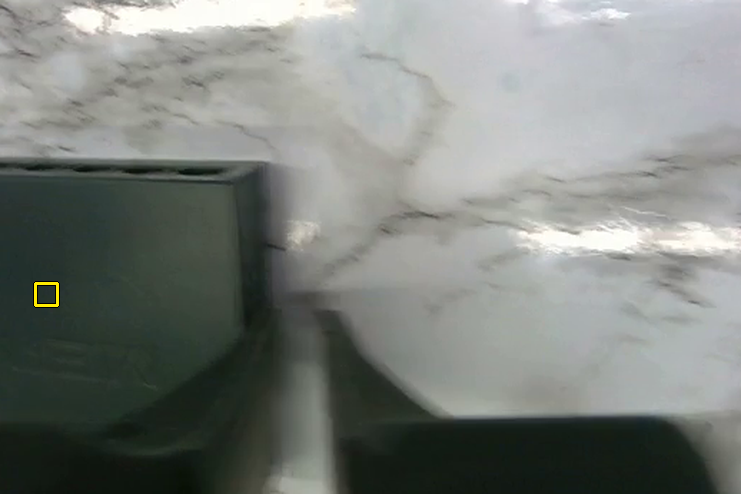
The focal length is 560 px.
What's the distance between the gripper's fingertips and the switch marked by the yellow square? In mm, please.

~64 mm.

